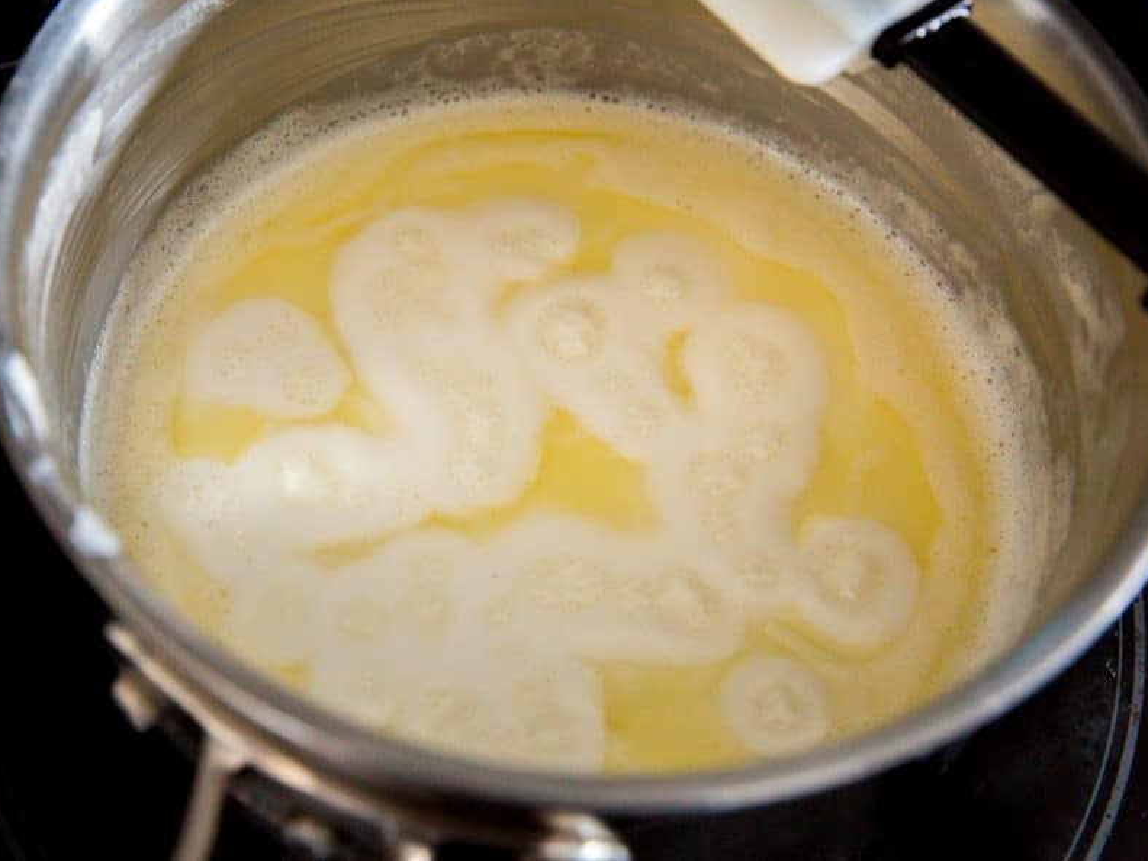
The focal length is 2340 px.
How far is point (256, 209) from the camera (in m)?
0.43
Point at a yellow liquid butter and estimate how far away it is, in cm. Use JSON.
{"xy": [553, 437], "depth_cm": 40.5}
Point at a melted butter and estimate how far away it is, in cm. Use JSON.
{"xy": [579, 474], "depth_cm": 40.2}
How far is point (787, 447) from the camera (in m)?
0.41
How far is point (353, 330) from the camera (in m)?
0.42
